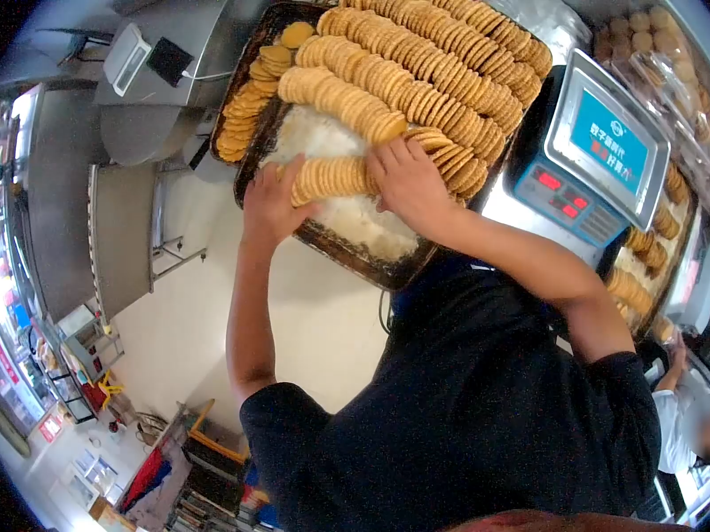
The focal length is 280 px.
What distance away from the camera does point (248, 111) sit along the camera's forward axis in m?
0.467

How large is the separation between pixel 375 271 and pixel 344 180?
19.6 centimetres

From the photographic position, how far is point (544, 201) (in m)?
0.488

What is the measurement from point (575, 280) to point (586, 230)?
1.144 ft

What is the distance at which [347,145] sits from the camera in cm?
48.6

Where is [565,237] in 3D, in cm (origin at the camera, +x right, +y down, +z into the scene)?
(52.3, -7.0, 53.4)

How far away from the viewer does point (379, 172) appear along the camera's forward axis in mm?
390

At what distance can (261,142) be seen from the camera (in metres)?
0.485

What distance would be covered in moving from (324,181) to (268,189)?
0.319 ft

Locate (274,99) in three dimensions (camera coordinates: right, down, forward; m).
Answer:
(-0.161, -0.320, 0.444)

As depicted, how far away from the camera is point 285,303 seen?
5.164 feet

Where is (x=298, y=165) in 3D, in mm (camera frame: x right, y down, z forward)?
(-101, -177, 455)

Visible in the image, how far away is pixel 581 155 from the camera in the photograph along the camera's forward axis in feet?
1.191

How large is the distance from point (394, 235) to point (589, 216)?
0.463 metres

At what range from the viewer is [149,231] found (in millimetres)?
1085

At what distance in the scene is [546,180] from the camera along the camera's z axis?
0.439 meters
